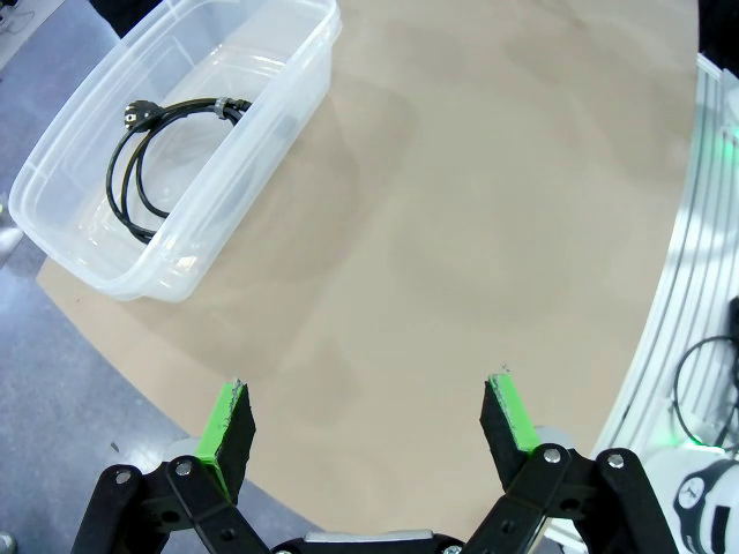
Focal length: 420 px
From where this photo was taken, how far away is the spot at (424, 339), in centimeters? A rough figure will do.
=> roughly 36 centimeters
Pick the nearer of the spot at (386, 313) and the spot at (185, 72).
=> the spot at (386, 313)
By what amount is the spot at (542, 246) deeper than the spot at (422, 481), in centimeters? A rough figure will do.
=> roughly 5 centimeters
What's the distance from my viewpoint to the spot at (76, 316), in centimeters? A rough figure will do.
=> roughly 37 centimeters
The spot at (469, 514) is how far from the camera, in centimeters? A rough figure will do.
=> roughly 31 centimeters
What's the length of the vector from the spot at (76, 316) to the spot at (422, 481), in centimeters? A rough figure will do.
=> roughly 38 centimeters
